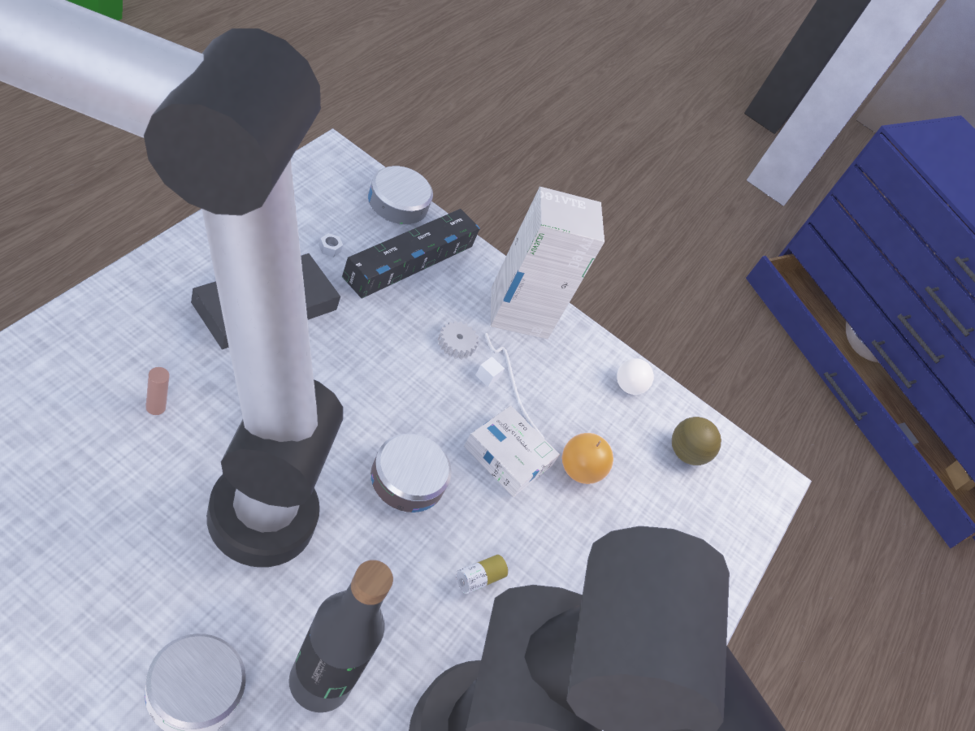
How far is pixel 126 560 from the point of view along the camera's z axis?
941 millimetres

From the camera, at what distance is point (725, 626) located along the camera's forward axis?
70.7cm

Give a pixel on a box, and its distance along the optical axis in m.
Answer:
[546,262], 1.177 m

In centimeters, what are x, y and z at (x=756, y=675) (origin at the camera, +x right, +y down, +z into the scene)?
(52.5, 60.6, 191.4)

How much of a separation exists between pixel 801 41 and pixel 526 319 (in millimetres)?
2086

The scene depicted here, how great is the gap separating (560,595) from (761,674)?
1284 mm

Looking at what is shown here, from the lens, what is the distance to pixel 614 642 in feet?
2.176

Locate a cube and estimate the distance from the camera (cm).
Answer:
(490, 371), 119.7 cm

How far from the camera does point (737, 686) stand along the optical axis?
2.284 ft

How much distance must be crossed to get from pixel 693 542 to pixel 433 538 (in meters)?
0.410

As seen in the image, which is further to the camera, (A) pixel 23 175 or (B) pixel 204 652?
(A) pixel 23 175

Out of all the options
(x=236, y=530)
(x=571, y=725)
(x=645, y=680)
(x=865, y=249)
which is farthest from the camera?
(x=865, y=249)

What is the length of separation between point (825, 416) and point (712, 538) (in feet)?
4.475

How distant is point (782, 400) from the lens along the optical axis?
240.3 centimetres

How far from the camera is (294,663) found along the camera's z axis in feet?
2.959

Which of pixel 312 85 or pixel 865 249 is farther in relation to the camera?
pixel 865 249

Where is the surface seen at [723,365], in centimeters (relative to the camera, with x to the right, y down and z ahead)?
(58.1, 0.1, 241.1)

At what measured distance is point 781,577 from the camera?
207.7 cm

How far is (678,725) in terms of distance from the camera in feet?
2.248
